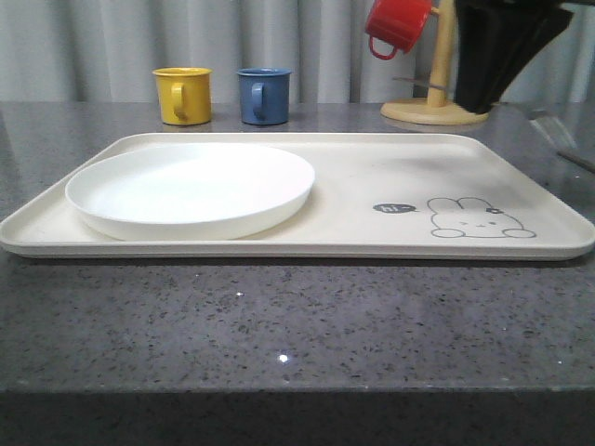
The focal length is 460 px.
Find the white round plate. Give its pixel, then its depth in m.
(112, 190), 0.378 m
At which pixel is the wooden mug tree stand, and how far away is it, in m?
(437, 108), 0.665 m
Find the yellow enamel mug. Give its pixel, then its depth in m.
(184, 93), 0.588 m
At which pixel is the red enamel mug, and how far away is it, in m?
(398, 24), 0.608 m
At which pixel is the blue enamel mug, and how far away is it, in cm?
(264, 92), 59.3 cm
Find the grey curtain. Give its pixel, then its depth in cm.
(53, 52), 74.8 cm
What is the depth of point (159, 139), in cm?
50.7
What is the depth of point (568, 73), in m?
0.799
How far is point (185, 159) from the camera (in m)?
0.430
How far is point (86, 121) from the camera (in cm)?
85.3
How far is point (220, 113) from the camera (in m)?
0.781
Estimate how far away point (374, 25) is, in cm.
61.7
